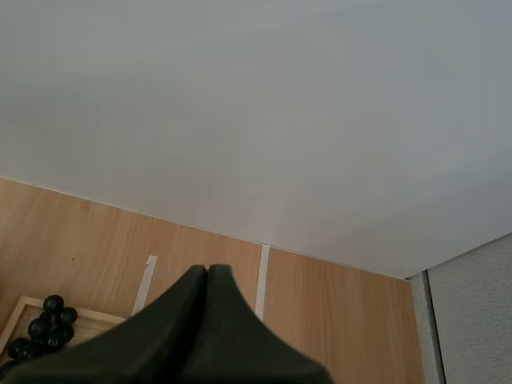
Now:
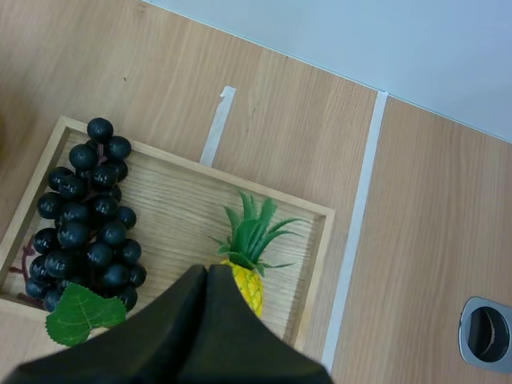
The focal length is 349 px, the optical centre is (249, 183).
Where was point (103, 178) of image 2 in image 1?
[54, 343]
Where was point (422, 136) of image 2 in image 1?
[298, 274]
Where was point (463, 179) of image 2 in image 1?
[332, 302]
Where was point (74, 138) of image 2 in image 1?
[30, 312]
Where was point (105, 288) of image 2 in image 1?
out of view
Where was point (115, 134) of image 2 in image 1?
[64, 305]
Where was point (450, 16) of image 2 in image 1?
[285, 206]
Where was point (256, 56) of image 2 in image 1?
[172, 231]
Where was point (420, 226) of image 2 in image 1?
[306, 344]
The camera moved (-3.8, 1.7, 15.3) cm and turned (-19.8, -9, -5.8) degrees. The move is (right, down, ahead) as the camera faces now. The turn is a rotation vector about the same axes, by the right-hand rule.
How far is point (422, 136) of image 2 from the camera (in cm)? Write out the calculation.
Same point in image 1: (298, 274)
Lens distortion: small
Without the rotation = (298, 274) rotated by (19.8, 9, 5.8) degrees = (350, 160)
Disparity in x = 350 - 422 = -72 px
Pixels from centre = 350 - 249 = 101 px
Depth = (focal length * move right - pixels from centre * move ahead) / disparity = (349 * (-3.8) - 101 * 15.3) / (-72) = (-1326.2 - 1545.3) / (-72) = -2871.5 / (-72) = 39.9 cm
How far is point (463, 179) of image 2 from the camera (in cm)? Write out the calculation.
Same point in image 1: (332, 302)
Lens distortion: small
Without the rotation = (332, 302) rotated by (19.8, 9, 5.8) degrees = (380, 190)
Disparity in x = 380 - 463 = -83 px
Pixels from centre = 380 - 249 = 131 px
Depth = (focal length * move right - pixels from centre * move ahead) / disparity = (349 * (-3.8) - 131 * 15.3) / (-83) = (-1326.2 - 2004.3) / (-83) = -3330.5 / (-83) = 40.1 cm
